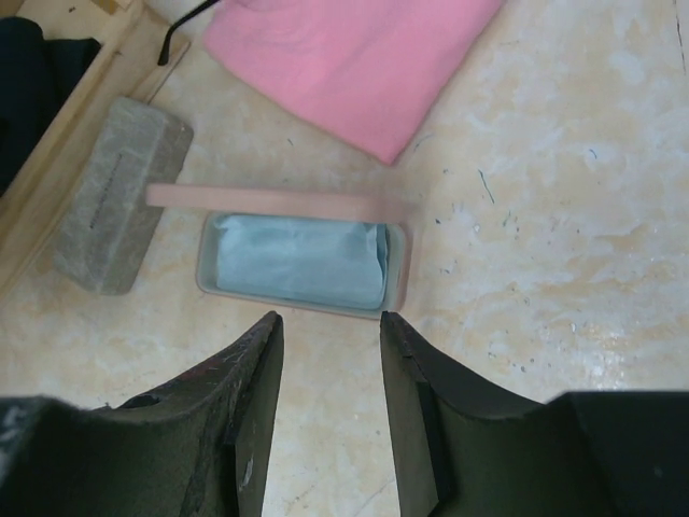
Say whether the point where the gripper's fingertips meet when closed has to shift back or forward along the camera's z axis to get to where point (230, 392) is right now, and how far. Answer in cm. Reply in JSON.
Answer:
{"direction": "back", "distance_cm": 6.9}

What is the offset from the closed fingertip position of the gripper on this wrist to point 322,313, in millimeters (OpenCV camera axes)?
(-12, 18, 161)

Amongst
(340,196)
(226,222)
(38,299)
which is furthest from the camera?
(38,299)

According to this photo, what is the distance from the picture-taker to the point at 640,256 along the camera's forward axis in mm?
247

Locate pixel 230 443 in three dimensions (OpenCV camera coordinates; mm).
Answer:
(-21, 33, 77)

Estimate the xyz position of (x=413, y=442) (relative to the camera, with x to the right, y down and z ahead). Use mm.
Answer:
(14, 37, 87)

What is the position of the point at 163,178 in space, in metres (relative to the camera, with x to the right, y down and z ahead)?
(-0.151, -0.070, 0.351)

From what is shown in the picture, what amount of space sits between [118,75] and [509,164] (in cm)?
31.6

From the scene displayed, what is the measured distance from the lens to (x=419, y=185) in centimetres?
29.5

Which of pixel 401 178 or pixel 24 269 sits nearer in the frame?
pixel 401 178

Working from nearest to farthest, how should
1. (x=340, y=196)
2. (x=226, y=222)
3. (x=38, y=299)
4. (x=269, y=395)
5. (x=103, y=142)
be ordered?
(x=269, y=395), (x=340, y=196), (x=226, y=222), (x=103, y=142), (x=38, y=299)

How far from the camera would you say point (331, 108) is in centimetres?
30.3

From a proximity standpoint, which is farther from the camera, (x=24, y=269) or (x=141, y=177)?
(x=24, y=269)

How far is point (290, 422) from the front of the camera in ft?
1.02

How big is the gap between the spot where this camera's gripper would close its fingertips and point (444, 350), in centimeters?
15.3

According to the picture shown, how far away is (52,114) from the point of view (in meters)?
0.38

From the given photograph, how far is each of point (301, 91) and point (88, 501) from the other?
313mm

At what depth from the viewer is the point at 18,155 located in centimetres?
36.7

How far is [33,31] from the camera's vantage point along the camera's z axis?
1.297 feet

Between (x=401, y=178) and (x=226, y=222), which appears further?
(x=226, y=222)

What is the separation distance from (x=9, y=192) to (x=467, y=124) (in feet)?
1.24

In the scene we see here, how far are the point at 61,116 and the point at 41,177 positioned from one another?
2.20 inches

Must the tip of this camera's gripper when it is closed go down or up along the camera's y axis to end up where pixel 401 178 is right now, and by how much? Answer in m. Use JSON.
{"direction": "up", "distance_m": 0.080}

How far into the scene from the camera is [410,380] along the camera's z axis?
0.293 ft

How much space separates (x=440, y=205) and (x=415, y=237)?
2.8cm

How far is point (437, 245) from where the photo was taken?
287 millimetres

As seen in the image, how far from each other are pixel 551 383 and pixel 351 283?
14.2 cm
